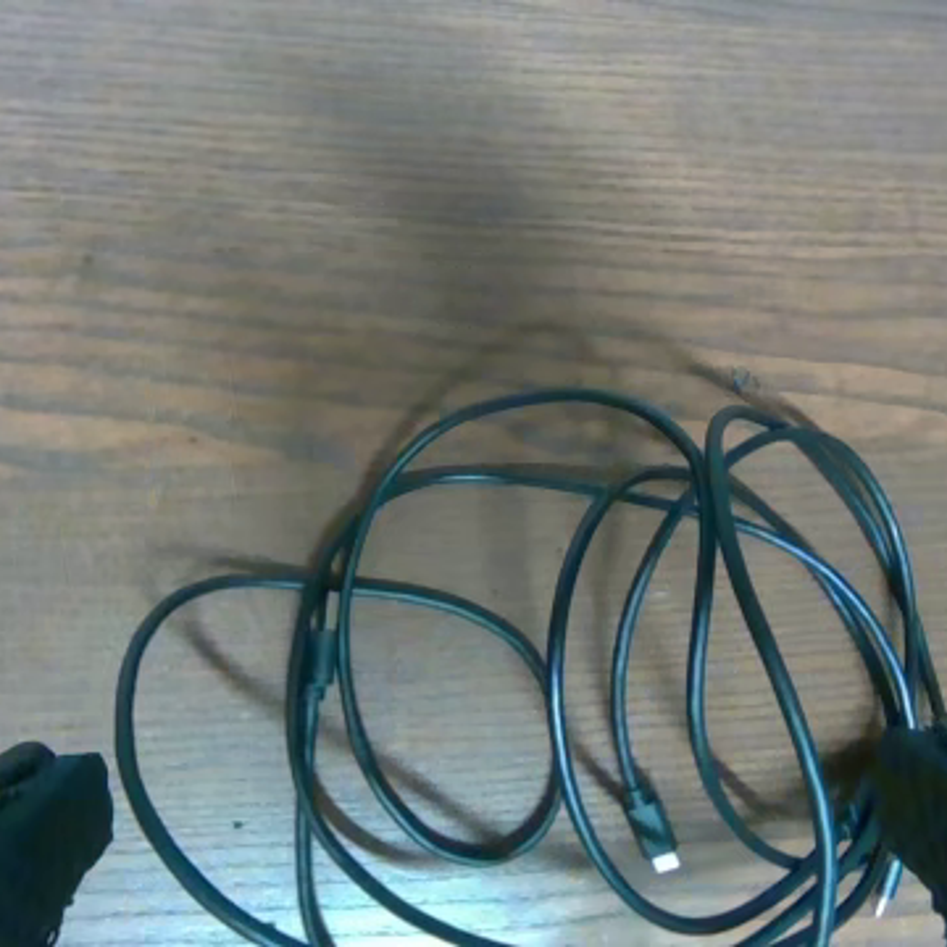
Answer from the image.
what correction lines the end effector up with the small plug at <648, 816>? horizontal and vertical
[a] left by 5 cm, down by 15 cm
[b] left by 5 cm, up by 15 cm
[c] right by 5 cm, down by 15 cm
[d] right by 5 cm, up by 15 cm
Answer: c
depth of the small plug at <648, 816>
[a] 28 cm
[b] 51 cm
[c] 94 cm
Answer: a
